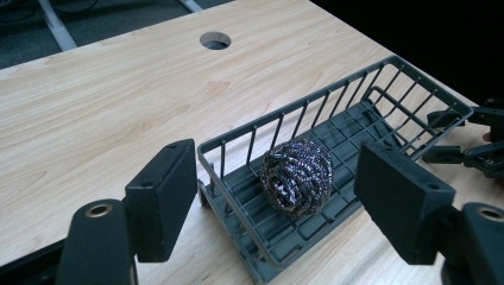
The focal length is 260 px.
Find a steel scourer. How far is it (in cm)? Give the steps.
Location: (295, 176)
Opposite edges: (287, 141), (308, 214)
Span in the image = √((308 − 287)² + (214 − 141)²) = 76 px
Physical span ≈ 5.6 cm
Distance from the camera = focal length × physical span ÷ span in the image = 260 × 5.6 ÷ 76 = 19.2 cm
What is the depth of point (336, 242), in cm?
24.9
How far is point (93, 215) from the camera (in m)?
0.063
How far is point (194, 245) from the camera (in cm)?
23.3
